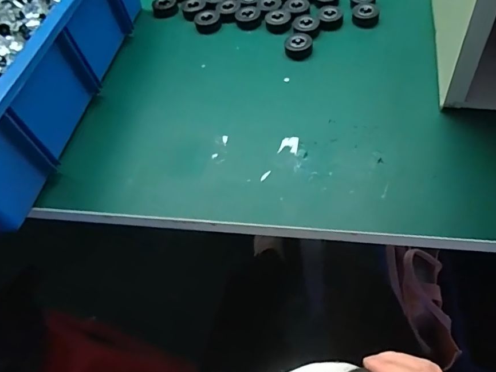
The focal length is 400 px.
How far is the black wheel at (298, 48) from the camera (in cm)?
54.3
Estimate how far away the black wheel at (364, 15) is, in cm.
57.7
